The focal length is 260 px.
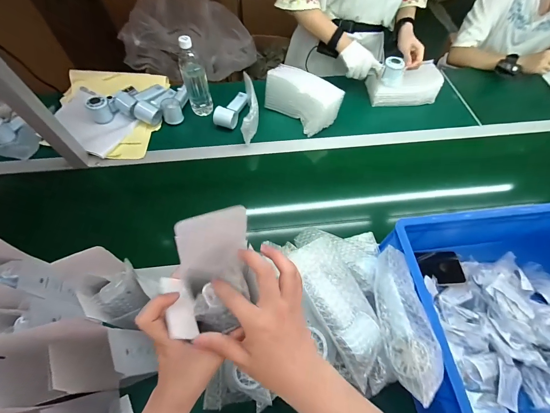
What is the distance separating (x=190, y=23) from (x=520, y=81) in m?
1.567

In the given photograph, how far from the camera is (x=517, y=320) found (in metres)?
0.494

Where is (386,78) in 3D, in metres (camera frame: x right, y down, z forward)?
(0.344, -0.396, 0.815)

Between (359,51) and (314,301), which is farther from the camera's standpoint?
(359,51)

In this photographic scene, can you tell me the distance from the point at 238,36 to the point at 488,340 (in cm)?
158.0

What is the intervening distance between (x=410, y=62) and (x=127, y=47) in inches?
55.36

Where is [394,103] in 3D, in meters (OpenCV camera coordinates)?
(0.390, -0.334, 0.856)

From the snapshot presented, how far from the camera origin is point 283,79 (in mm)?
720

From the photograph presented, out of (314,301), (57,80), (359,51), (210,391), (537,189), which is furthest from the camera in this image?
(537,189)

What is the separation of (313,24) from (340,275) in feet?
2.356

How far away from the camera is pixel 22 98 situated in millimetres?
542

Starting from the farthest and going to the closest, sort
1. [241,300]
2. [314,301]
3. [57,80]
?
[57,80], [314,301], [241,300]

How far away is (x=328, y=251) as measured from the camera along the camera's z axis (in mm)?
423

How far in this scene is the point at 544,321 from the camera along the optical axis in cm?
48.3

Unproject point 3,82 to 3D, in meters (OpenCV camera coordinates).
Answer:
(-0.519, -0.237, 0.503)

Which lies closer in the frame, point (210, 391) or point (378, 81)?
point (210, 391)

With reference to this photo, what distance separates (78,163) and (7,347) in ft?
1.646

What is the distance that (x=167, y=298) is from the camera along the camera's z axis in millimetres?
239

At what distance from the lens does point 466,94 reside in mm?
1037

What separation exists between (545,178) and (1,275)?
2132 millimetres

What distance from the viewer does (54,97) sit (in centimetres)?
81.8

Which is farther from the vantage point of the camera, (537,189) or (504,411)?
(537,189)

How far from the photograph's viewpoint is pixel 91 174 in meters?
0.753
